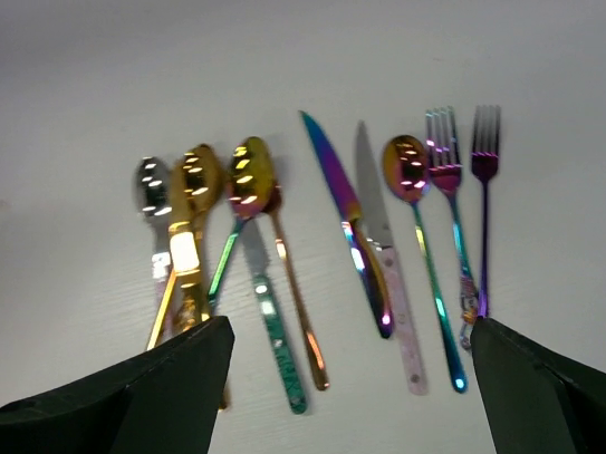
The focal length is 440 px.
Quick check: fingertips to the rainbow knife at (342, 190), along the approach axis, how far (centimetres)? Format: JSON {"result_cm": 21.1}
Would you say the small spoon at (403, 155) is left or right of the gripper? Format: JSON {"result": "right"}
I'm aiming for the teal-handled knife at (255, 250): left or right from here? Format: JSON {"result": "left"}
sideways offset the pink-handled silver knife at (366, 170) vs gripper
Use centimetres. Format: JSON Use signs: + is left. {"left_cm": -1.4}
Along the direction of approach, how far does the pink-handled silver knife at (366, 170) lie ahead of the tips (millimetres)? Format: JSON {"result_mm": 227}
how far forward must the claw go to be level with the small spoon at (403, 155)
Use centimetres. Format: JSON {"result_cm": 21.4}
